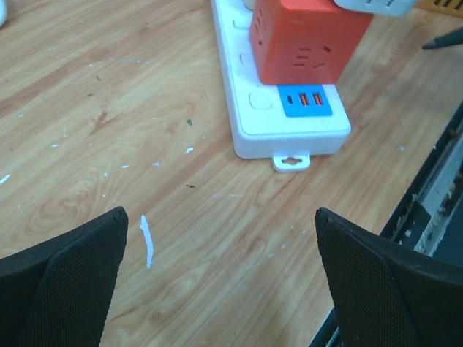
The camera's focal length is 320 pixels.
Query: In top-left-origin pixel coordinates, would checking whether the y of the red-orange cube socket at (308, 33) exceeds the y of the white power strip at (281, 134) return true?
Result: no
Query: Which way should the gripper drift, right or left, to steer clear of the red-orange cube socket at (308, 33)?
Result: left
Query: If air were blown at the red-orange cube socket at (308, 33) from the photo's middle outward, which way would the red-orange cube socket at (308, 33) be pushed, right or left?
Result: right
